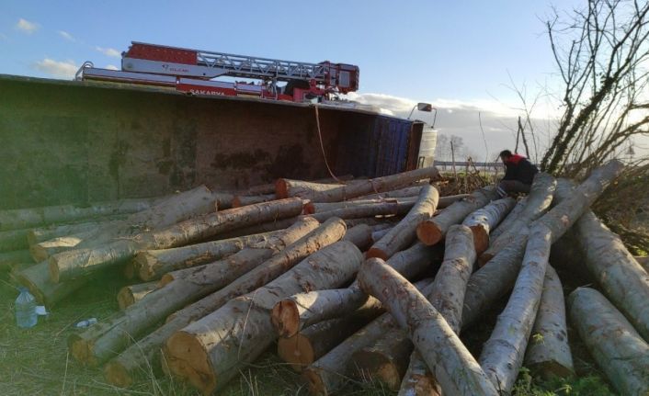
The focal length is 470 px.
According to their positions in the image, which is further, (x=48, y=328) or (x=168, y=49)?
(x=168, y=49)

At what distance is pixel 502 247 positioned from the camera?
4871 millimetres

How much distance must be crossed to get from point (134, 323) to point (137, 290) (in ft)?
1.88

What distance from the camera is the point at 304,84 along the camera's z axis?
17.1 m

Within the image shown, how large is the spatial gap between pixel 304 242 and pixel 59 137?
3633mm

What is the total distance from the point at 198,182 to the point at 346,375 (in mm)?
4724

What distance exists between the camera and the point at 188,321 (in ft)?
11.9

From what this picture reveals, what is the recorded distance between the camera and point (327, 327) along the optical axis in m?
3.59

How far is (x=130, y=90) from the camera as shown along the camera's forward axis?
6.12 meters

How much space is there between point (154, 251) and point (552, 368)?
11.7 ft

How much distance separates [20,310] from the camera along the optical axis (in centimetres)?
415

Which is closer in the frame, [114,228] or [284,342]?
[284,342]

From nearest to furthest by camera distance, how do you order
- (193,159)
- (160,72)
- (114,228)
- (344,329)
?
(344,329), (114,228), (193,159), (160,72)

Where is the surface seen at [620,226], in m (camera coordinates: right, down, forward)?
(4.17, 0.40, 6.63)

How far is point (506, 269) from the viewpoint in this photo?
442 centimetres

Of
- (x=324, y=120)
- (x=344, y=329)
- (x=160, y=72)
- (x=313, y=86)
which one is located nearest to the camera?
(x=344, y=329)

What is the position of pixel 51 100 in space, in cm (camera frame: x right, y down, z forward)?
(-339, -121, 584)

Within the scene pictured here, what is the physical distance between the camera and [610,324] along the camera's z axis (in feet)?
12.1

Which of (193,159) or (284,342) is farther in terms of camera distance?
(193,159)

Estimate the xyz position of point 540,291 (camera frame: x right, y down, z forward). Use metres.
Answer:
(1.80, 0.78, 3.92)

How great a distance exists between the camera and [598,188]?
616 centimetres

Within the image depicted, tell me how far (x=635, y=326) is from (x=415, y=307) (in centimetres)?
215

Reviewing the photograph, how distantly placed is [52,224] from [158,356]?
3004 millimetres
